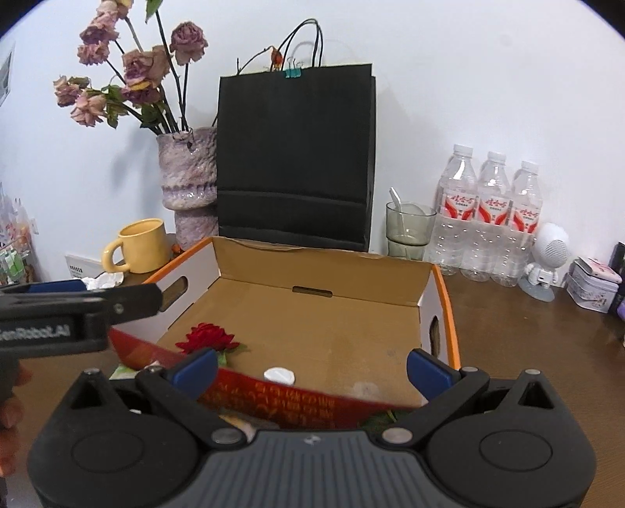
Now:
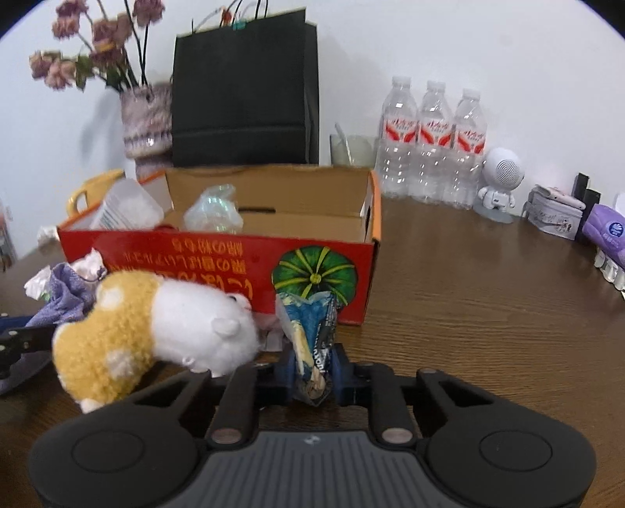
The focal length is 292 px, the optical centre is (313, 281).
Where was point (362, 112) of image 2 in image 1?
[419, 178]
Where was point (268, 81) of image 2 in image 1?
[327, 146]
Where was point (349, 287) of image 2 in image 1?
hidden
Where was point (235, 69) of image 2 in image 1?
[290, 126]
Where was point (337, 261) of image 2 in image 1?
hidden
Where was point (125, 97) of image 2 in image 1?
[163, 141]
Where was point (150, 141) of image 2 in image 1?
[193, 194]
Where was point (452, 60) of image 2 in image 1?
[513, 126]
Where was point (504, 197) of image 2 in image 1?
[548, 275]
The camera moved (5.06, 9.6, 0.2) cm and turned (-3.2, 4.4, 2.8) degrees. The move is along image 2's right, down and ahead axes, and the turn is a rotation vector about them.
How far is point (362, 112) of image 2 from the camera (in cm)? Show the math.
Same point in image 1: (419, 178)
Lens distortion: too large to triangulate
Estimated depth: about 46.6 cm
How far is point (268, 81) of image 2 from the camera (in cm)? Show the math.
Same point in image 1: (327, 146)
Lens distortion: too large to triangulate
Estimated depth: about 36.5 cm
